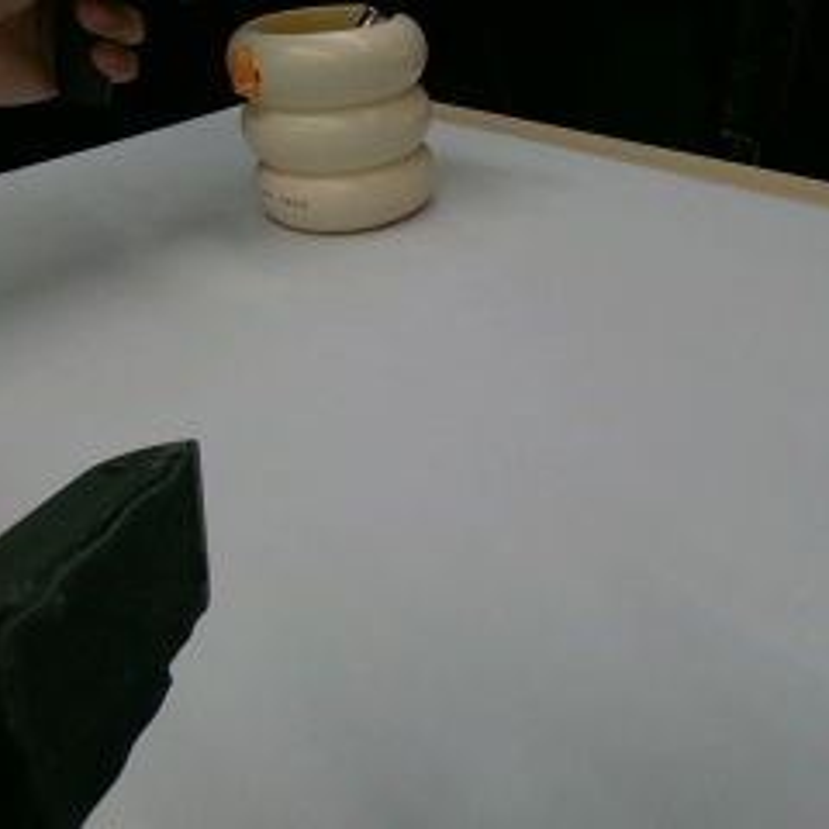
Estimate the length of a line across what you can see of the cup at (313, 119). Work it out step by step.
Actual span ≈ 9.7 cm
Edges: (244, 124), (430, 112)
Apparent span = sqrt((430 - 244)^2 + (124 - 112)^2) = 186 px
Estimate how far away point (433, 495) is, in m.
0.242
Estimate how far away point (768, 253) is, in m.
0.363
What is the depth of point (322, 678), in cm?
19.1
